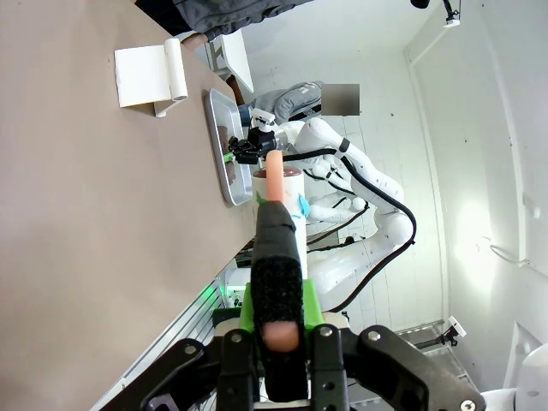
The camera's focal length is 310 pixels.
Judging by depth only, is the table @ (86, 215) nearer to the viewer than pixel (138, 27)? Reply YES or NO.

YES

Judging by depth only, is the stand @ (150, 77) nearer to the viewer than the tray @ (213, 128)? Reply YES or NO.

YES

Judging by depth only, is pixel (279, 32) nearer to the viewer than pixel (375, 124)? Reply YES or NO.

YES

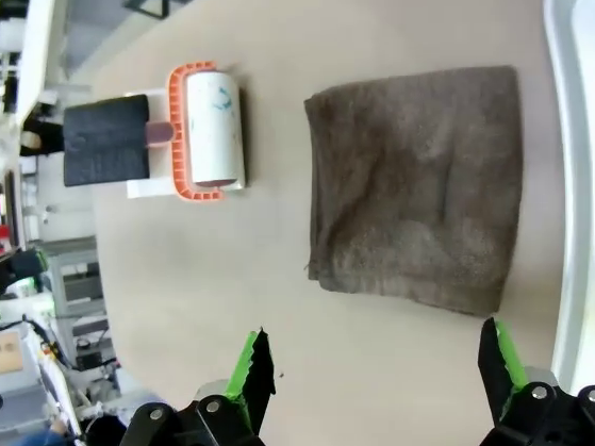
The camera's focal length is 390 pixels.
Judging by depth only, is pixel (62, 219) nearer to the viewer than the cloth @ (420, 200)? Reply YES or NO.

NO

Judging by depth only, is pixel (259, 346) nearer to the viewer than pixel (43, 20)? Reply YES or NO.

YES

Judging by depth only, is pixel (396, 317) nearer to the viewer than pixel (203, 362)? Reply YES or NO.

YES

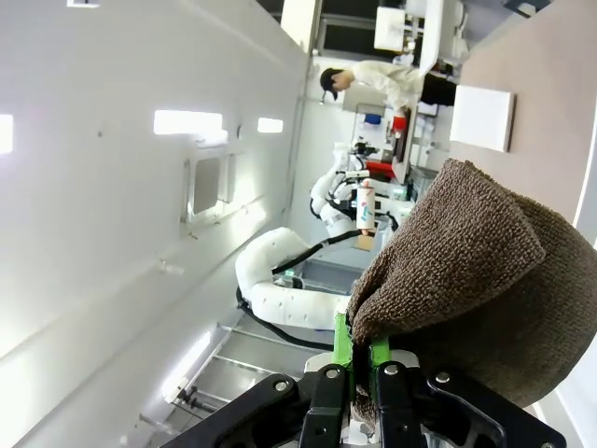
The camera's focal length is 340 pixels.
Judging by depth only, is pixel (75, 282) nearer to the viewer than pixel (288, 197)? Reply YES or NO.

YES

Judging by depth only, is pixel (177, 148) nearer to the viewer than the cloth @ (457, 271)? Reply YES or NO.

NO

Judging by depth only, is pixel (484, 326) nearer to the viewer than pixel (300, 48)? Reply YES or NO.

YES

